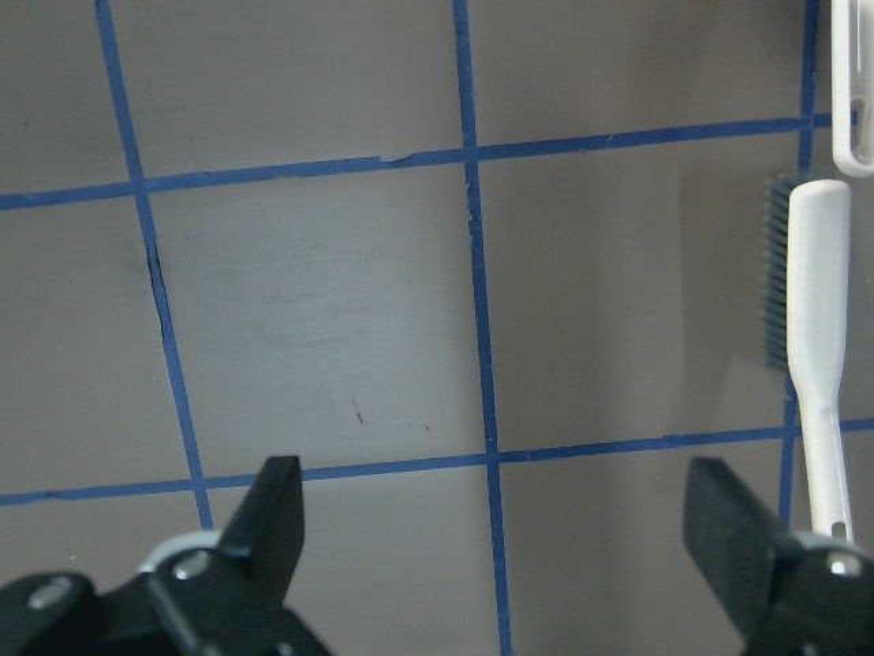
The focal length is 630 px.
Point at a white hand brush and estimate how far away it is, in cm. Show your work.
Pixel: (817, 252)
Edges: (788, 360), (843, 360)
Size in the image = 843 - 788 = 55 px
True size ≈ 3.6 cm
Distance = focal length * true size / size in the image = 630 * 3.6 / 55 = 41.2 cm
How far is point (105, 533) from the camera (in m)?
0.508
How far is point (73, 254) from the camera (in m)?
0.464
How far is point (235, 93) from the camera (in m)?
0.441
